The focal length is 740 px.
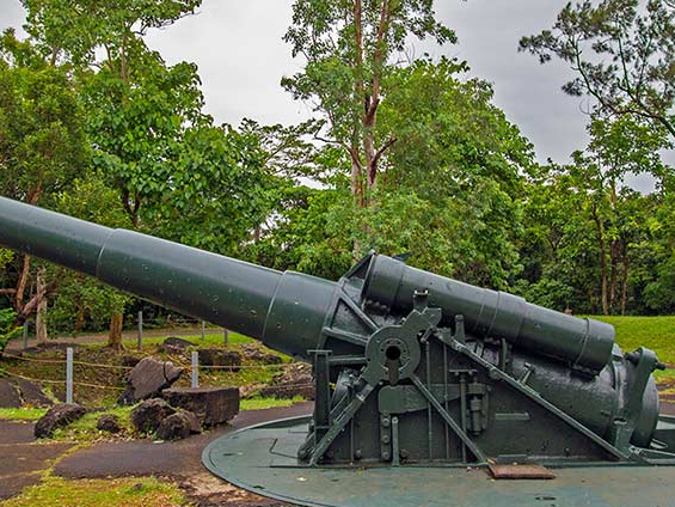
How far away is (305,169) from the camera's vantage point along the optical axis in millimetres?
30768

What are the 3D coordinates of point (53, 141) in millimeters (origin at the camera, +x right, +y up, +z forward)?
(-5605, 2198, 14715)

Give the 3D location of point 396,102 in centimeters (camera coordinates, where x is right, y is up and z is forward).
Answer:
(125, 321, 1593)

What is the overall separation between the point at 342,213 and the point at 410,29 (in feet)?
16.2

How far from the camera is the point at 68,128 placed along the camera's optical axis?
15274mm

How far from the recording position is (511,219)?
2390 centimetres

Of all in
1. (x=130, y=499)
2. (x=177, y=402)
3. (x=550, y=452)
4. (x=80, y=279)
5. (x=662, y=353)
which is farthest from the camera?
(x=662, y=353)

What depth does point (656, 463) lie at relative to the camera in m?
6.10

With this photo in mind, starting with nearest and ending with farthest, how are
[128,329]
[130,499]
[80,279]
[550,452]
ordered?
[130,499] → [550,452] → [80,279] → [128,329]

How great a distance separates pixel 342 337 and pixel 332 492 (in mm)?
1329

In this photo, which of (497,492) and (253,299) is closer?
(497,492)

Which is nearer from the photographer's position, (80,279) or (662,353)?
(80,279)

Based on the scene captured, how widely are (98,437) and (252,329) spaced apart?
88.7 inches

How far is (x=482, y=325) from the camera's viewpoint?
6102mm

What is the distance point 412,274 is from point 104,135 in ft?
39.7

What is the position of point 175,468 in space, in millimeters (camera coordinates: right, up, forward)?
(-1335, -1763, 6047)

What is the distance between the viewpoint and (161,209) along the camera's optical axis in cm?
1640

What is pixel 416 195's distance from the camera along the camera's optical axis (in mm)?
15070

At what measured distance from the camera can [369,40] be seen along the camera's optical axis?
16173mm

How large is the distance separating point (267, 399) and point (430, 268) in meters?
5.40

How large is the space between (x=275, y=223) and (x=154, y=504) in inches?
784

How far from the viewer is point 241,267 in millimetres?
6643

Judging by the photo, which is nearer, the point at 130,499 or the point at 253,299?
the point at 130,499
